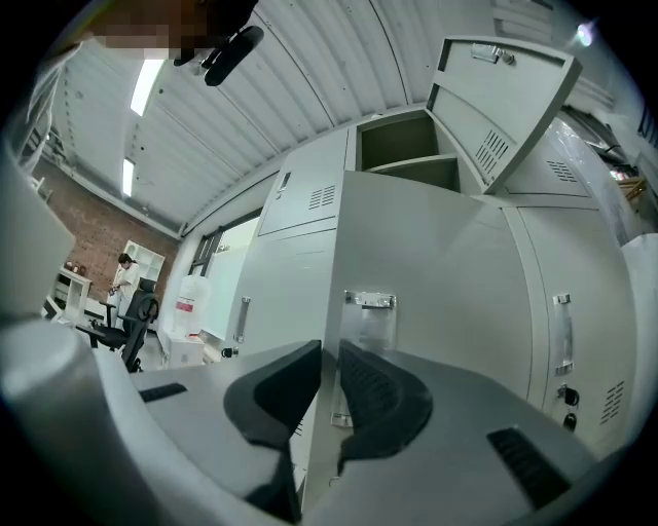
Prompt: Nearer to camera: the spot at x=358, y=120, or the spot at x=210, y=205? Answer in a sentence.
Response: Of the spot at x=210, y=205 and the spot at x=358, y=120, the one nearer the lens is the spot at x=358, y=120.

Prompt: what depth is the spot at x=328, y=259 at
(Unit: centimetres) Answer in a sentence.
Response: The depth of the spot at x=328, y=259 is 28.0 cm.

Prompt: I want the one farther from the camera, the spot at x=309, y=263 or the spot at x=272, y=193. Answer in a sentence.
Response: Of the two, the spot at x=309, y=263 and the spot at x=272, y=193, the farther is the spot at x=272, y=193.

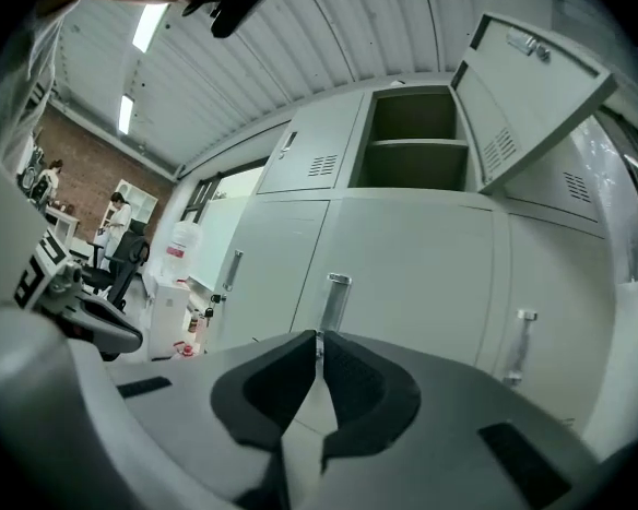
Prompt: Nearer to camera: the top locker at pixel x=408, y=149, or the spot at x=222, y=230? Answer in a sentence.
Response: Of the spot at x=222, y=230 and the top locker at pixel x=408, y=149, the one nearer the lens is the top locker at pixel x=408, y=149.

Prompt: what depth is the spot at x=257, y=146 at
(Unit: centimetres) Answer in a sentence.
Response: The depth of the spot at x=257, y=146 is 186.8 cm.

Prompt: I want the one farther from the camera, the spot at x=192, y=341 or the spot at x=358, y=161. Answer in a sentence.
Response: Of the two, the spot at x=192, y=341 and the spot at x=358, y=161, the farther is the spot at x=192, y=341.

